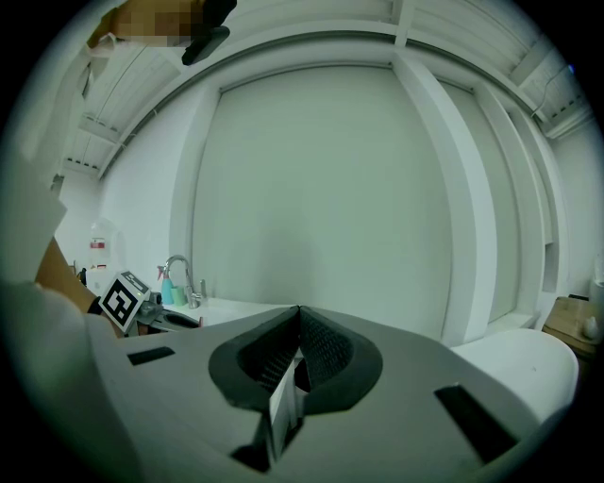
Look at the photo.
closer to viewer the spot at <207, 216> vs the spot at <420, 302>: spot at <420, 302>
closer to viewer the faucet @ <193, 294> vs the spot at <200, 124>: faucet @ <193, 294>
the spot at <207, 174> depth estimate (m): 0.824
